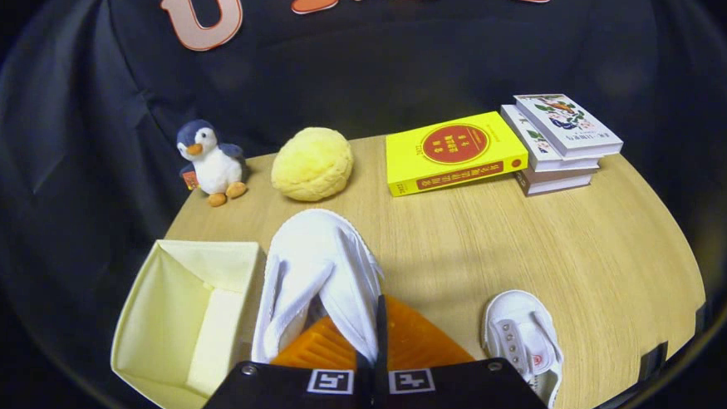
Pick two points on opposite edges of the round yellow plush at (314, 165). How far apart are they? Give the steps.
True size ≈ 14.8 cm
Endpoints: (272, 165), (353, 165)
Size in pixels = 353 − 272 = 81 px
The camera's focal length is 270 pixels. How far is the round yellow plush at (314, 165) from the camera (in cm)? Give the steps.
Depth = focal length × true size / size in pixels = 270 × 14.8 / 81 = 49.3 cm
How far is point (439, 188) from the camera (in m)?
0.47
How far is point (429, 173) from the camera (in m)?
0.44
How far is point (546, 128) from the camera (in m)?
0.42
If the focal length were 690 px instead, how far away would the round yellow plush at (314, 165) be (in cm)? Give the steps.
Depth = focal length × true size / size in pixels = 690 × 14.8 / 81 = 126.1 cm
